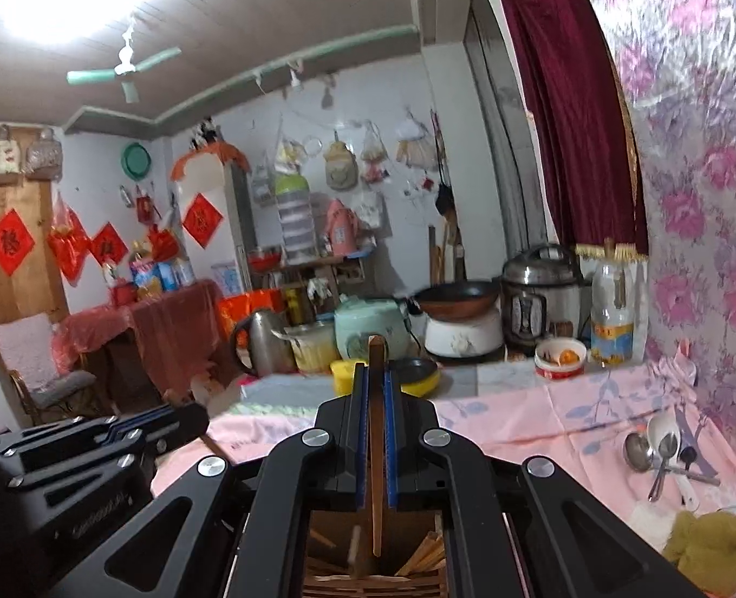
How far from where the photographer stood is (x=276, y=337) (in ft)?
3.329

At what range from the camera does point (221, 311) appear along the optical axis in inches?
81.58

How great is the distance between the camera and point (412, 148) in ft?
7.260

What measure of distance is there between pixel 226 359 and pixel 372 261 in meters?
1.260

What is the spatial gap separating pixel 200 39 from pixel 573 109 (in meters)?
1.973

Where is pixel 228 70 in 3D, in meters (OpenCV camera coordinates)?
(-1.011, -1.610, 1.805)

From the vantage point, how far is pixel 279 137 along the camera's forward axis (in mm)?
2394

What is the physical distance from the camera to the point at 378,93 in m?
2.164

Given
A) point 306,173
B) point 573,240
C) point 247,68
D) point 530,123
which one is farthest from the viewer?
point 306,173

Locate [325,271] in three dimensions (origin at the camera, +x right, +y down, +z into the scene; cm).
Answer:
(-28.1, -18.3, 217.8)

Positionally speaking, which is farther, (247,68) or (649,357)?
(247,68)

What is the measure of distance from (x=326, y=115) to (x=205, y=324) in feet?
5.791

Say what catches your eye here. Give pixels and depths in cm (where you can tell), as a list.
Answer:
- pink floral tablecloth [539, 418]: 50.2 cm
- olive cloth [712, 543]

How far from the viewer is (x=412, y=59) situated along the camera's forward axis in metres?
2.027

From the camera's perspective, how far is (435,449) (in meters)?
0.075

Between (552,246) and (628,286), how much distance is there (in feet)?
0.945

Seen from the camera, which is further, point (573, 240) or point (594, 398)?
point (573, 240)

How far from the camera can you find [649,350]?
0.518 m
